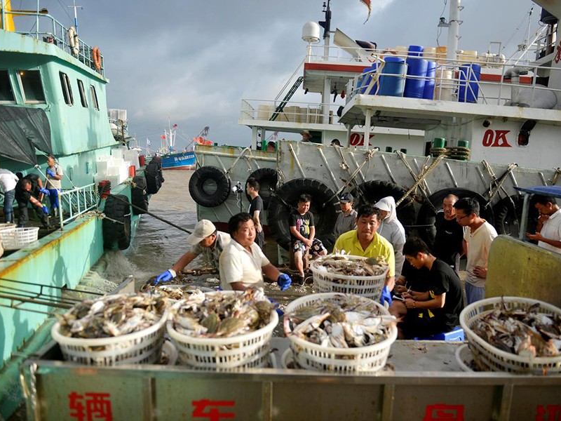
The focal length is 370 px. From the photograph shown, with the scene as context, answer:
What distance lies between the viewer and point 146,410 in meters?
2.12

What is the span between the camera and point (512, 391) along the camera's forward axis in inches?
86.8

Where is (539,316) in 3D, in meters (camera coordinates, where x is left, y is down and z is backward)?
(-1.79, 0.73, -2.61)

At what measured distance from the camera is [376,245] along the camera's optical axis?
4.08m

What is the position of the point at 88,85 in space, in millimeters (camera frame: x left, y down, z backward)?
(5597, -3637, -10739)

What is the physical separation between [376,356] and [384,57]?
9575mm

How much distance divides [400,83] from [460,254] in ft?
18.4

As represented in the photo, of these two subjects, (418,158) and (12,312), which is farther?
(418,158)

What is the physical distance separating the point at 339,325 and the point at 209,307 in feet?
2.89

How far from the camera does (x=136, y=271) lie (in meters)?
9.38

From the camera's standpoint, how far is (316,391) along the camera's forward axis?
2176 mm

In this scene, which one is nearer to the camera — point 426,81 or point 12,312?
point 12,312

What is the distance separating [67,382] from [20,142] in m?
5.94

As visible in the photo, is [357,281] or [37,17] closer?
[357,281]

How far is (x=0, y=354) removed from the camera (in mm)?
4251

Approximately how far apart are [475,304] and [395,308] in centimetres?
101

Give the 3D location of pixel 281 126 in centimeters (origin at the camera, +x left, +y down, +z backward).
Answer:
(-4, -363, -1616)

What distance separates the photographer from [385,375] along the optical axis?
2.15 metres

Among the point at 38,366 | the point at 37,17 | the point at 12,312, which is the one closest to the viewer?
the point at 38,366

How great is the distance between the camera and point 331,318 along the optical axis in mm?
2485

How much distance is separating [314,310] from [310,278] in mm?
4453

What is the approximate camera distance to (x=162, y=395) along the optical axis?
7.03 ft

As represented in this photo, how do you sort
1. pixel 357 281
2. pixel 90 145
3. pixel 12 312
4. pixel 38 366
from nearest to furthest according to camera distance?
pixel 38 366 → pixel 357 281 → pixel 12 312 → pixel 90 145
